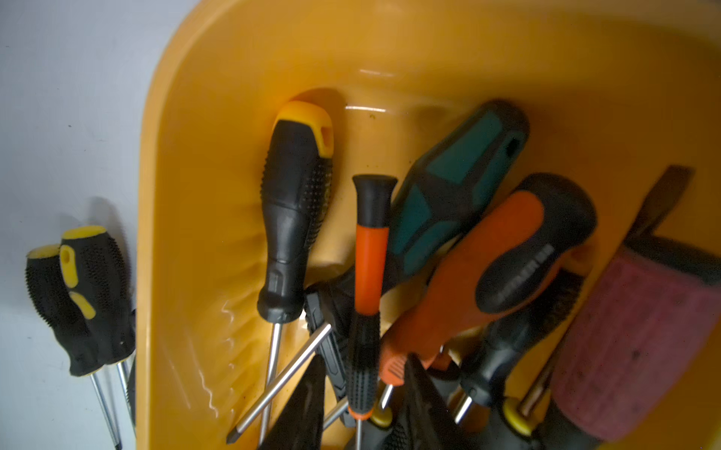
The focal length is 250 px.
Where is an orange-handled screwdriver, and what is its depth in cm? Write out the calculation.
Position in the image: (499, 267)
Endpoints: (382, 379), (581, 189)
Size in the image = √((581 - 382)² + (379 - 189)²) = 275 px
Real size ≈ 9.8 cm
Distance from the camera = focal length × real size / size in the image = 250 × 9.8 / 275 = 8.9 cm
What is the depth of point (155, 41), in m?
0.132
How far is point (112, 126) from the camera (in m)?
0.145
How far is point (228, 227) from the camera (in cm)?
10.2
